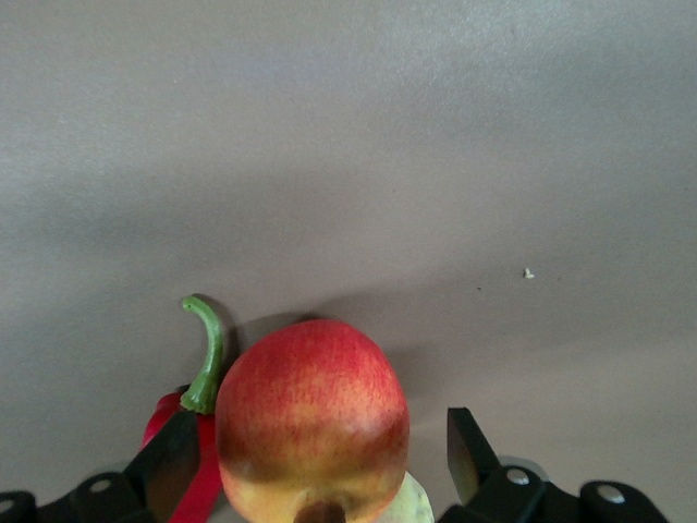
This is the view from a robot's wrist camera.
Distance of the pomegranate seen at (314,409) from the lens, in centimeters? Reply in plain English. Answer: Seen from the camera, the pomegranate seen at (314,409) lies at a depth of 13.5 cm.
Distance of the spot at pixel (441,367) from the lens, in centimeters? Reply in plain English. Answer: Seen from the camera, the spot at pixel (441,367) lies at a depth of 20.6 cm.
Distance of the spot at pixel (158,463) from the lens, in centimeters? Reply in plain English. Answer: Seen from the camera, the spot at pixel (158,463) lies at a depth of 11.8 cm.
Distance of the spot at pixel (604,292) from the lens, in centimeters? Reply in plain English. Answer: Seen from the camera, the spot at pixel (604,292) lies at a depth of 20.0 cm.
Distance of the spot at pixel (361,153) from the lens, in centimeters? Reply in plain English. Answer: Seen from the camera, the spot at pixel (361,153) lies at a depth of 17.3 cm.
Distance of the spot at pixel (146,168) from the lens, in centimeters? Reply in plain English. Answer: Seen from the camera, the spot at pixel (146,168) lies at a depth of 16.9 cm.
